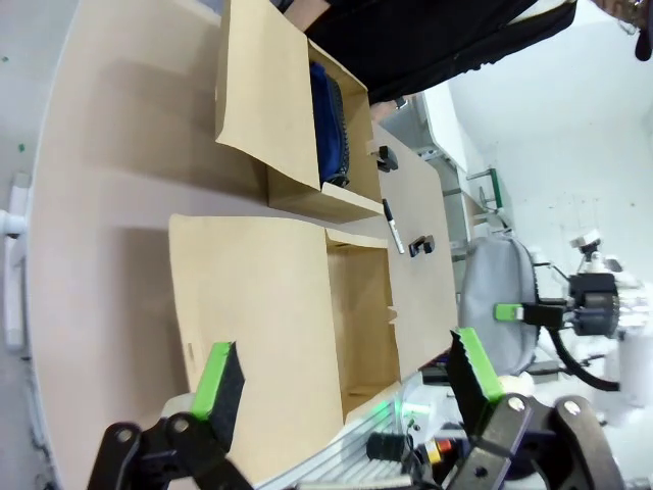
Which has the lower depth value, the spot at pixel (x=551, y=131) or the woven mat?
no woven mat in this image
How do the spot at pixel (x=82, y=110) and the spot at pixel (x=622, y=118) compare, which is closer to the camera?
the spot at pixel (x=82, y=110)
